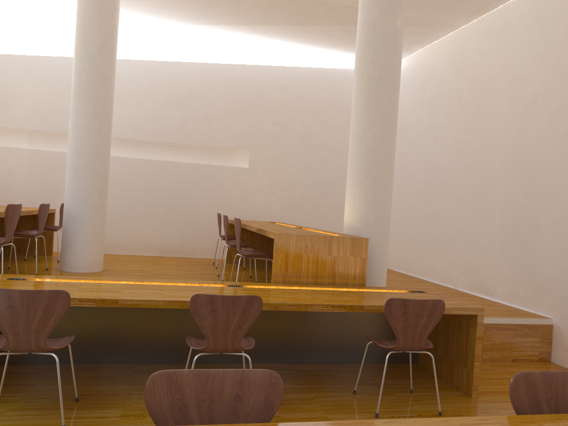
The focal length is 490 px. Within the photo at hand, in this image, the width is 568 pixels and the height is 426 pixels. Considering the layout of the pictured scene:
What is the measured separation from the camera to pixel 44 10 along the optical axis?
6.60 metres

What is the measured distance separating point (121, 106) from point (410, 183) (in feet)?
14.0

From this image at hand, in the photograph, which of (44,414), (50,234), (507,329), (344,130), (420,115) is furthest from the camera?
(344,130)

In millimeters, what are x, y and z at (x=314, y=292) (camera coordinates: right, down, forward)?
(210, 553, 3416)

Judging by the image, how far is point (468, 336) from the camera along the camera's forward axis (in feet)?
11.0

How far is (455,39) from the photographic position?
20.2 feet

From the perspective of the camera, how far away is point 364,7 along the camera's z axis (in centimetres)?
446

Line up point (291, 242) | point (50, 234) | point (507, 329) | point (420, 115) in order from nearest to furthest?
point (291, 242) < point (507, 329) < point (50, 234) < point (420, 115)

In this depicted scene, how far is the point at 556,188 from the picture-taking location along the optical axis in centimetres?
437

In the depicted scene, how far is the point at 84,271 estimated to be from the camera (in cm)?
510

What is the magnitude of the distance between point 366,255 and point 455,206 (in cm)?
248

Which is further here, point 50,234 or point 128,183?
point 128,183

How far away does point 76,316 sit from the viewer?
3.39m

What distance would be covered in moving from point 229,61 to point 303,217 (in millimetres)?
2606

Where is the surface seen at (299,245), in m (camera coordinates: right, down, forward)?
(0.12, 0.25, 3.79)

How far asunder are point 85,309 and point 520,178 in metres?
4.09

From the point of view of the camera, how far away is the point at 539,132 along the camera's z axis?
15.2 ft

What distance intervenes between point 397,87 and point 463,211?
2.00 metres

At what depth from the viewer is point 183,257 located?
7.18 m

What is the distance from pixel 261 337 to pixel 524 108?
3.40m

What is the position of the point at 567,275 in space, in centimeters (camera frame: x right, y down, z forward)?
(241, 53, 419)

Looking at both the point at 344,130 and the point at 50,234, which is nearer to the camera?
the point at 50,234

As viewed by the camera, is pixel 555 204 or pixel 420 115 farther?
pixel 420 115
